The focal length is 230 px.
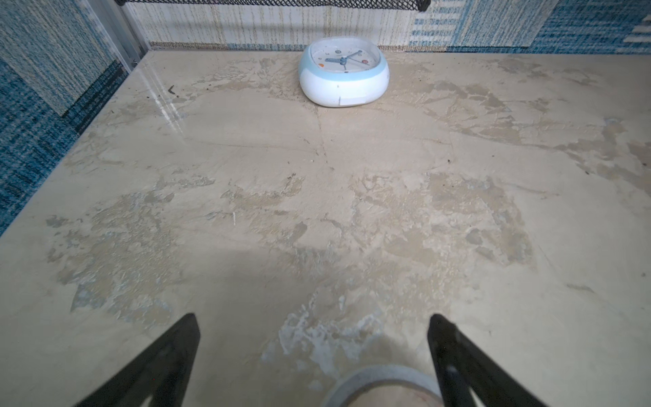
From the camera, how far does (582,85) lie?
29.2 centimetres

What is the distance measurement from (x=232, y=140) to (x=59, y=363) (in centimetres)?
19.6

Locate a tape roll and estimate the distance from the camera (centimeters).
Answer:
(380, 380), 12.0 centimeters

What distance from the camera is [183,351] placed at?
8.4 centimetres

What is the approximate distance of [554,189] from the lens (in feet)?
0.677

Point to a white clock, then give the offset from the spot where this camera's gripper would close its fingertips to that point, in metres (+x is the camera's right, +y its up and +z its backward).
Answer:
[343,75], offset (0.031, 0.175, -0.151)

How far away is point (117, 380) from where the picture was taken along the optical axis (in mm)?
63

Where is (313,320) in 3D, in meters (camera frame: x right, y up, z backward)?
(-0.001, -0.076, -0.151)

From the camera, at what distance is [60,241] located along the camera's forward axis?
18.1 centimetres

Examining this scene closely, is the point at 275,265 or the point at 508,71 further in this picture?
the point at 508,71

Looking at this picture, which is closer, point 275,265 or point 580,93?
point 275,265

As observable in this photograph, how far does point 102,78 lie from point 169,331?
38.8 centimetres

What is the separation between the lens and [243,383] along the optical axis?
133 mm

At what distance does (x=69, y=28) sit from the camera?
27.6 cm

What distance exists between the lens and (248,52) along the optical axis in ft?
1.109

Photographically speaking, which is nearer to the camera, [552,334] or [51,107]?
[552,334]

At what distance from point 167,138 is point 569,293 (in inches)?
14.47

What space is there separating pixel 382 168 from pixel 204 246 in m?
0.169

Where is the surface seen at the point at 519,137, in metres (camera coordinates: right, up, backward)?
(0.220, 0.061, -0.243)
